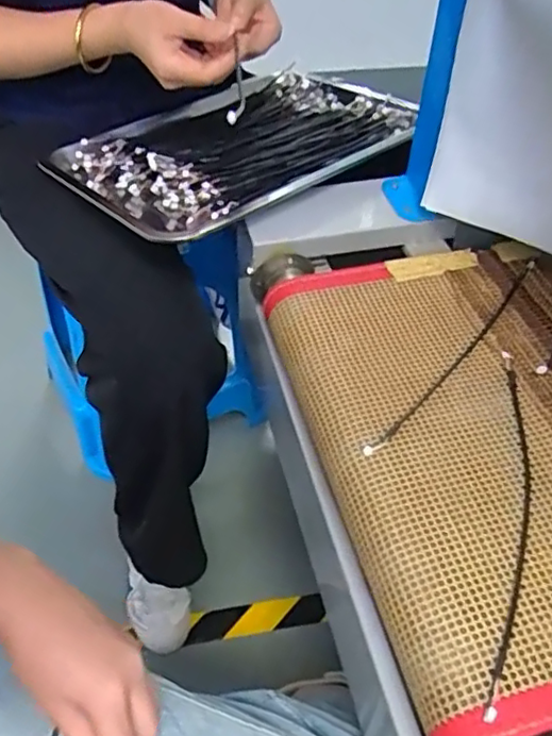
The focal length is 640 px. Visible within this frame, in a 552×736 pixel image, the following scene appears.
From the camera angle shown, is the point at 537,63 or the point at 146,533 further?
the point at 146,533

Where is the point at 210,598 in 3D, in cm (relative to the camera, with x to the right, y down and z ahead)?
(-11.7, 40.8, 115.2)

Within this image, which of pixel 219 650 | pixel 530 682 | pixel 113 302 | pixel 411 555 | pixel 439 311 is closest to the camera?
pixel 530 682

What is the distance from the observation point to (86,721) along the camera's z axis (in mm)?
349

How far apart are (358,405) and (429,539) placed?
12.1cm

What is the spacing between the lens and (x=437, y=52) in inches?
24.71

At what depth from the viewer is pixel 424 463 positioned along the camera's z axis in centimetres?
46.6

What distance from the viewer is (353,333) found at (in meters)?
0.551

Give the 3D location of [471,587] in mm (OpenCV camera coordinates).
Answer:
(122, 137, 407)

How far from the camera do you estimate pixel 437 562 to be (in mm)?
418

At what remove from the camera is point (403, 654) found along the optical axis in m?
0.404

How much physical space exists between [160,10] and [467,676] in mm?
627

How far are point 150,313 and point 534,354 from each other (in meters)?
0.366

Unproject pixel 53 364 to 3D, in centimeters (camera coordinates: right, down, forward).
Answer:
(-40.1, -0.7, 115.9)

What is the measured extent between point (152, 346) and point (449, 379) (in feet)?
1.024

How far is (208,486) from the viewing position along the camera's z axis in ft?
3.898

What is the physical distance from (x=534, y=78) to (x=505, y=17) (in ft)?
0.175

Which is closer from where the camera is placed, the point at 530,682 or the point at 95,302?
the point at 530,682

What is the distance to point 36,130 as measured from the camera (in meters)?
0.750

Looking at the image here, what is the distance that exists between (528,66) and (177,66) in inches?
12.68

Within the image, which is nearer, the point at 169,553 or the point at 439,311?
the point at 439,311

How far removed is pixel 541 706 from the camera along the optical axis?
362mm

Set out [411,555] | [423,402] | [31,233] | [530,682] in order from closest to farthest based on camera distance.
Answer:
[530,682] < [411,555] < [423,402] < [31,233]
